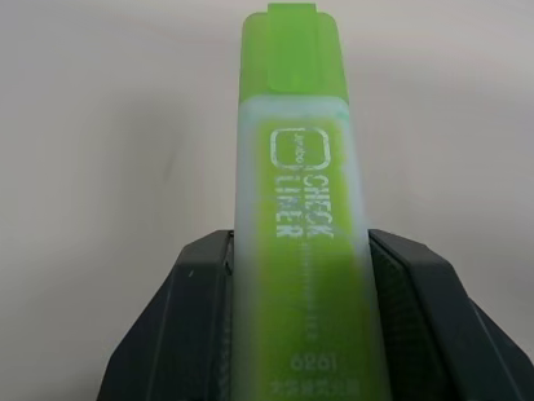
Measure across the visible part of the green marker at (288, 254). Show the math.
Actual size: about 2.2 cm
Edges: (235, 254), (369, 254)
Apparent size = 369 - 235 = 134 px
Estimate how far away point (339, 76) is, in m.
0.110
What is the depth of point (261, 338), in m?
0.077
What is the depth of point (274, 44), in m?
0.114
